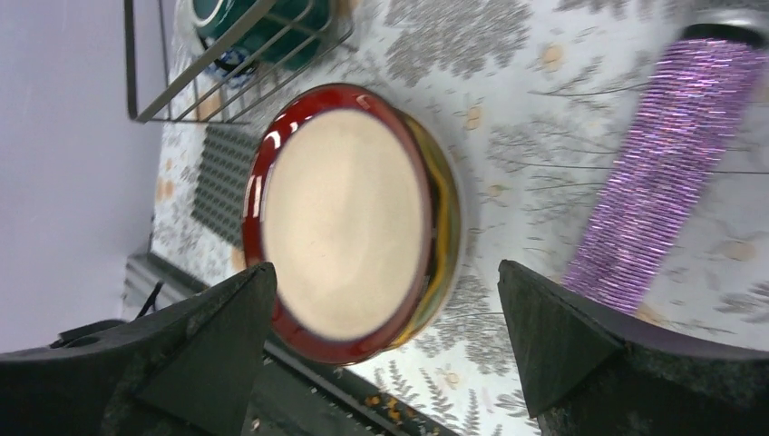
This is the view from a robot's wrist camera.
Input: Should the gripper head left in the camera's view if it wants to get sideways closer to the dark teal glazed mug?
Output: yes
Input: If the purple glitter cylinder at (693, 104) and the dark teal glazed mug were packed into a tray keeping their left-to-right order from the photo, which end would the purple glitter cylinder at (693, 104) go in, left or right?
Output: right
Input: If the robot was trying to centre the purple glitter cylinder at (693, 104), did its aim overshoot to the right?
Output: no
